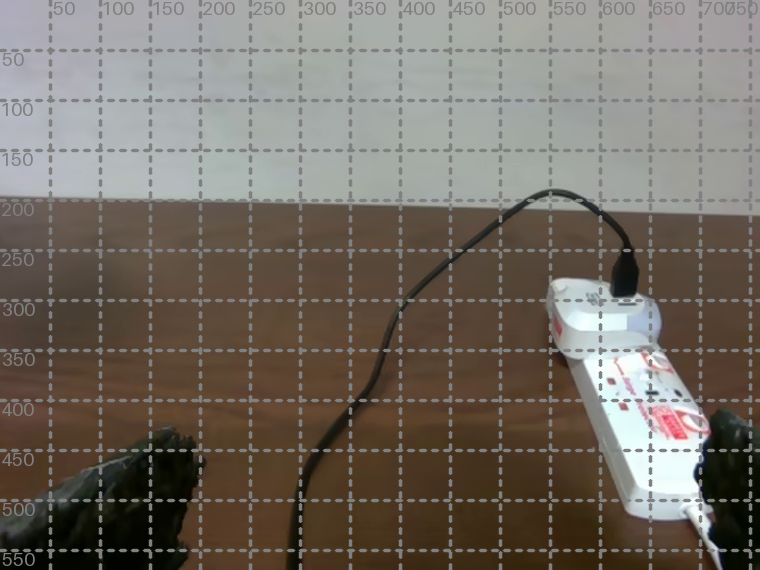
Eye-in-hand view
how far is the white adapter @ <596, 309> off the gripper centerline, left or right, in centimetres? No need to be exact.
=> right 11cm
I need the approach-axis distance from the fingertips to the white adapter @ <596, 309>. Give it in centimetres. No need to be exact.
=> roughly 23cm
